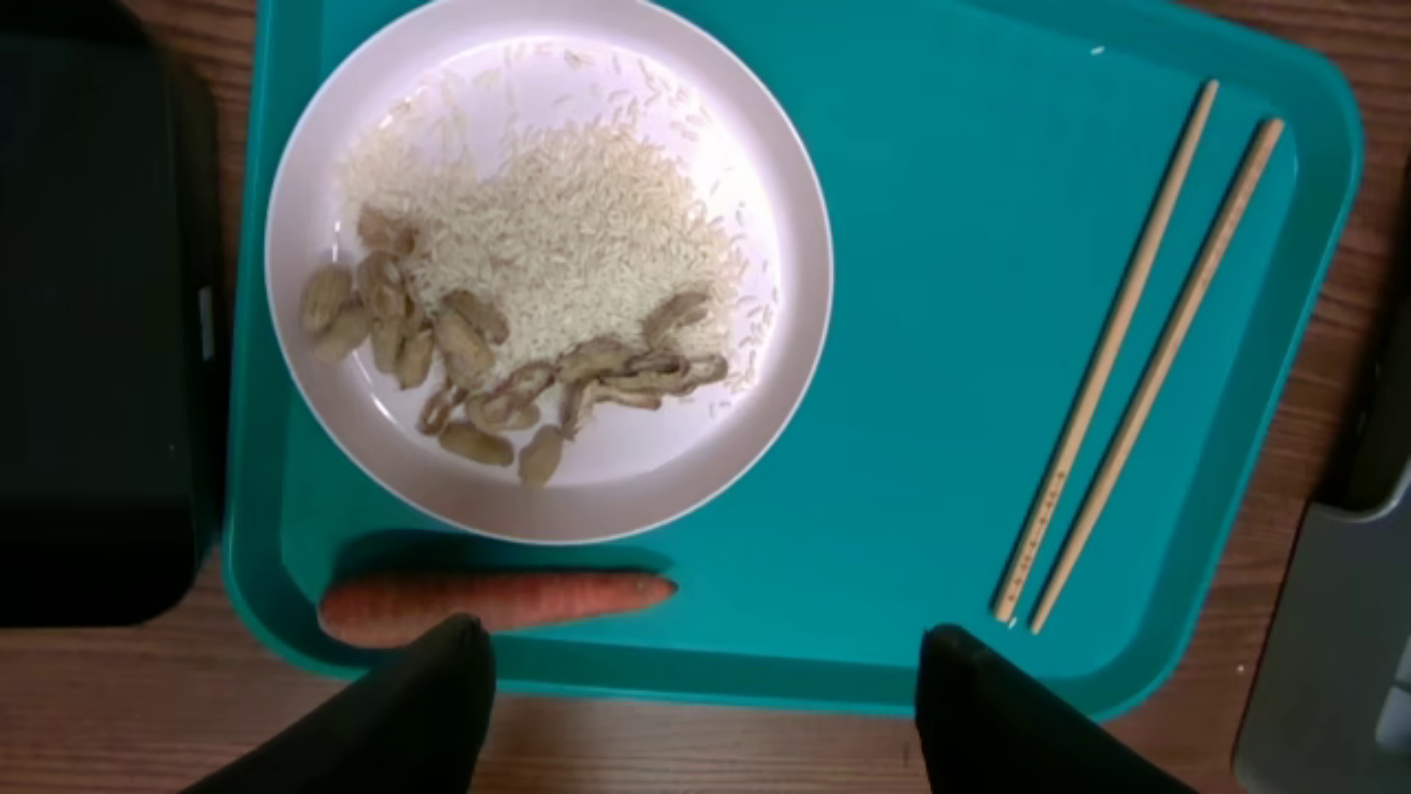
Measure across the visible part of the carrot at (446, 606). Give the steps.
Actual size: about 12.7 cm
Opposite edges: (320, 615), (674, 591)
Size in pixels = sqrt((674 - 320)^2 + (615 - 591)^2) = 355 px
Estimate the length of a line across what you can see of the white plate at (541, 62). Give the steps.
Actual size: about 18.4 cm
Opposite edges: (267, 271), (830, 271)
Size in pixels = 830 - 267 = 563 px
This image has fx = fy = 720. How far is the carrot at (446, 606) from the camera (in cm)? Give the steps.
Depth = focal length * actual size / size in pixels = 720 * 12.7 / 355 = 25.8 cm
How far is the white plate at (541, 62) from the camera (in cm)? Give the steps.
Depth = focal length * actual size / size in pixels = 720 * 18.4 / 563 = 23.5 cm
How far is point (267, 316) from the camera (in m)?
0.234
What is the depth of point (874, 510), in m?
0.304
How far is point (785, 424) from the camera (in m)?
0.264
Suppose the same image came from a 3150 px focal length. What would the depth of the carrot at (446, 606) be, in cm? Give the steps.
Depth = focal length * actual size / size in pixels = 3150 * 12.7 / 355 = 112.7 cm
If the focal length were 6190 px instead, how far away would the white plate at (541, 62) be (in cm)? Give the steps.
Depth = focal length * actual size / size in pixels = 6190 * 18.4 / 563 = 202.3 cm
